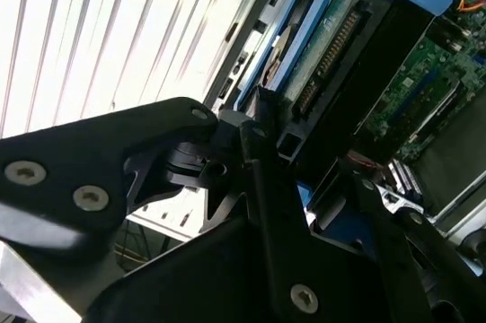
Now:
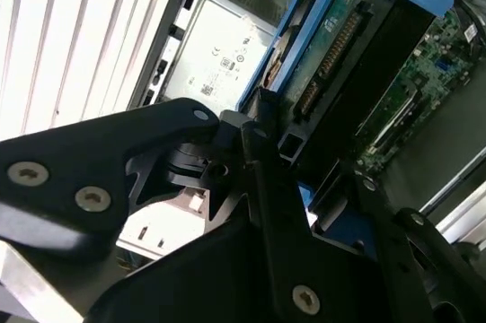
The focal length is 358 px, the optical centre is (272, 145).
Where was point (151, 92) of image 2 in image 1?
[230, 81]
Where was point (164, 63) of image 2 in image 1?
[245, 54]
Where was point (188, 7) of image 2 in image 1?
[273, 4]
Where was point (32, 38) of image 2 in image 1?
[97, 33]
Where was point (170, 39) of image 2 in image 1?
[253, 32]
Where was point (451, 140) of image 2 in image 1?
out of view
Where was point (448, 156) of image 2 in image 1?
out of view
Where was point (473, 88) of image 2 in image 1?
out of view
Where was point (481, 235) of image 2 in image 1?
out of view
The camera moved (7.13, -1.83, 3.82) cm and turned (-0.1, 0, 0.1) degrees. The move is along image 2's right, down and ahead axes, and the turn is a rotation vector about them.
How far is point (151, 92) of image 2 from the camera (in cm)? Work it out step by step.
In image 1: (230, 81)
Lens distortion: small
Corrected for the turn = (230, 81) rotated by (0.1, 0, -0.1) degrees = (230, 80)
Shift in x = 230 - 151 = 79 px
Pixels from centre = 230 - 272 = -42 px
Depth = (focal length · move right - pixels from centre · move ahead) / shift = (358 · 7.13 - (-42) · 3.82) / 79 = (2552.54 - (-160.44)) / 79 = 2712.98 / 79 = 34.3 cm
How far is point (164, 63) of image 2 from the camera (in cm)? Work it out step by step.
In image 1: (245, 54)
Lens distortion: small
Corrected for the turn = (245, 54) rotated by (0.1, 0, -0.1) degrees = (245, 53)
Shift in x = 245 - 164 = 81 px
Pixels from centre = 245 - 272 = -27 px
Depth = (focal length · move right - pixels from centre · move ahead) / shift = (358 · 7.13 - (-27) · 3.82) / 81 = (2552.54 - (-103.14)) / 81 = 2655.68 / 81 = 32.8 cm
